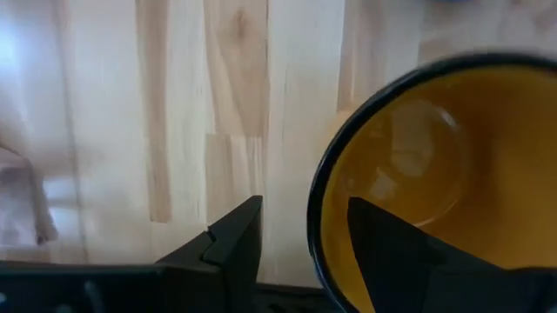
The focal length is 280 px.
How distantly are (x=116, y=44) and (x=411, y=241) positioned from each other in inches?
8.19

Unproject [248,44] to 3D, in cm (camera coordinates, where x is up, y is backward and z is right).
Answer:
(7.4, -18.1, -2.1)

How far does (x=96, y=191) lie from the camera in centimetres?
21.3

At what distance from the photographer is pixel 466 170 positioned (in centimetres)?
17.5

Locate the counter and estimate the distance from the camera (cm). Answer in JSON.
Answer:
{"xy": [235, 103], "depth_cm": 19.1}

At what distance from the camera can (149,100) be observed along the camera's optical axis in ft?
0.637

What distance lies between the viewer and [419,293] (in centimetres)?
6.1

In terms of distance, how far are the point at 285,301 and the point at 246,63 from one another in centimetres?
17.5

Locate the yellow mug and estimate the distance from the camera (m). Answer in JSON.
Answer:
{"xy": [435, 165], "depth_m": 0.181}

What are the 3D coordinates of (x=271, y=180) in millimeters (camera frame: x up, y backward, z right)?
(-15, -202, -6)

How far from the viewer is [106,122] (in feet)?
0.654

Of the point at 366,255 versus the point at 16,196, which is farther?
the point at 16,196

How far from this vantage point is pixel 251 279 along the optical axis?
85mm

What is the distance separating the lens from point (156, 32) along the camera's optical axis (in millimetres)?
183

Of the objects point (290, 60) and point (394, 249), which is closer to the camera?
point (394, 249)

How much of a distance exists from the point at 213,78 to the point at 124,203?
11.8 centimetres

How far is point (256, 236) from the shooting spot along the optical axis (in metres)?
0.089

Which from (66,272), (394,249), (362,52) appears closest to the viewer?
(66,272)

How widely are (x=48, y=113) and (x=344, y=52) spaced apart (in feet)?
0.694
